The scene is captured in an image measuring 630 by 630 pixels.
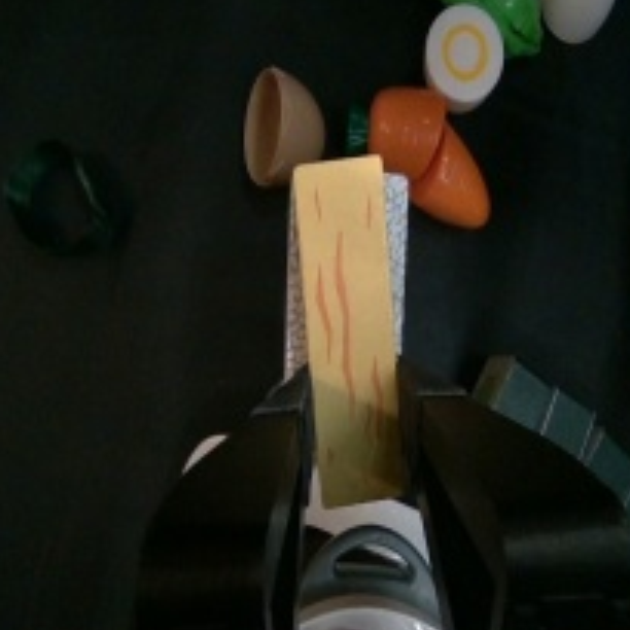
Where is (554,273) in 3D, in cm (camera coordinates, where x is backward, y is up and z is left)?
(-27.9, 1.8, -14.0)

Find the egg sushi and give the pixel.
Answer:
(347, 282)

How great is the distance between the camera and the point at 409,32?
1.004ft

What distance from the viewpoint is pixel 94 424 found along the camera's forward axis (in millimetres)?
283

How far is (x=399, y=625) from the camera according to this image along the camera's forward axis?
0.551 ft

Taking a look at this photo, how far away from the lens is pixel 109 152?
29.5 cm

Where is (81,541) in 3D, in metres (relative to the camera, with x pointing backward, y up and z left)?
(-0.278, -0.097, 0.133)

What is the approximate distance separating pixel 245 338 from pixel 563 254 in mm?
191

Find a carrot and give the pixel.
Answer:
(440, 152)

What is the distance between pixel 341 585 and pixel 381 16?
0.832ft

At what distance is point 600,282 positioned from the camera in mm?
279

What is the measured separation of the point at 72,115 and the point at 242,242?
117mm

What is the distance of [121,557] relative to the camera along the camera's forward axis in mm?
278

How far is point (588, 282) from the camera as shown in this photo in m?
0.279

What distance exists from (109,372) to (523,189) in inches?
10.07

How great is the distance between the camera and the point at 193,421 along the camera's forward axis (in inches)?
11.19
